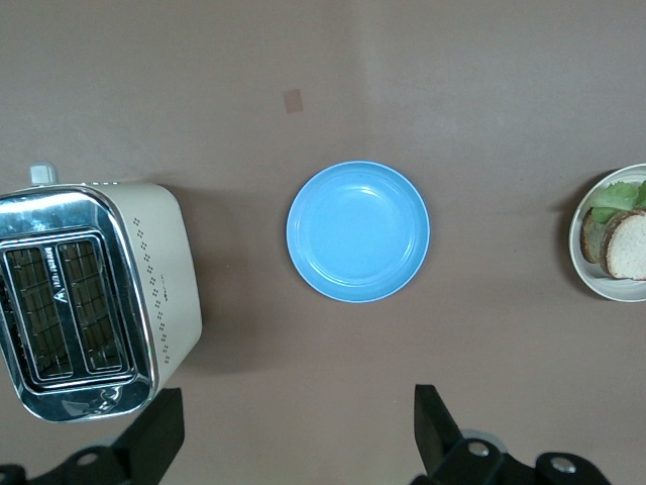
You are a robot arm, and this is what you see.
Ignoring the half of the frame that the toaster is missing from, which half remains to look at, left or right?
Left
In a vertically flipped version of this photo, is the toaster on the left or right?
Left
